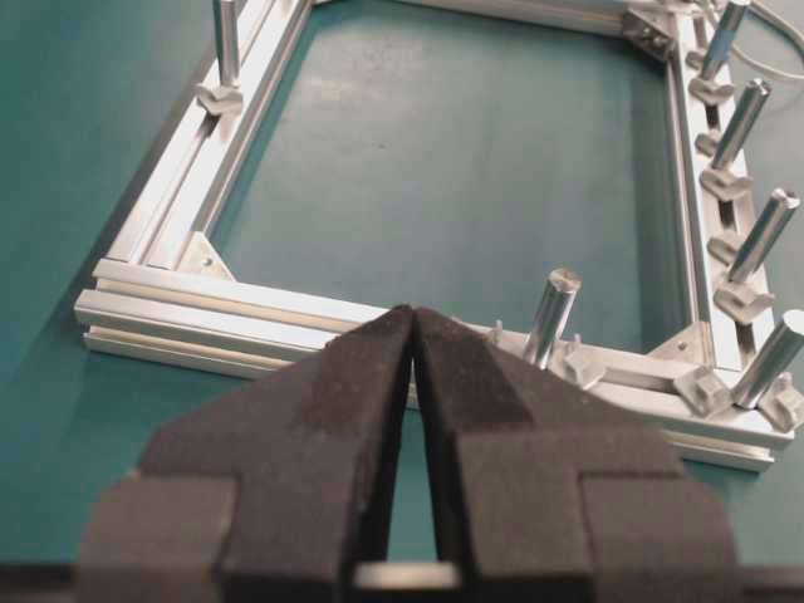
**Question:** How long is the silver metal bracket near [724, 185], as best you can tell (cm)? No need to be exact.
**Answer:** About 3 cm.

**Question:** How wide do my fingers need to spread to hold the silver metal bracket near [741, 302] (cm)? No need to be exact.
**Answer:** The silver metal bracket near [741, 302]: about 2 cm.

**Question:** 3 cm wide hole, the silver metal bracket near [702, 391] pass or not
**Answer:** yes

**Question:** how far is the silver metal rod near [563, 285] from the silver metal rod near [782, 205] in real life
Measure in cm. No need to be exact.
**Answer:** Around 11 cm.

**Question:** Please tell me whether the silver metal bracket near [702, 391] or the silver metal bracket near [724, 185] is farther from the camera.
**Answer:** The farther one is the silver metal bracket near [724, 185].

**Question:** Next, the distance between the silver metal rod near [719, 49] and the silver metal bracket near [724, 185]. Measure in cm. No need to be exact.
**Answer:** 10 cm

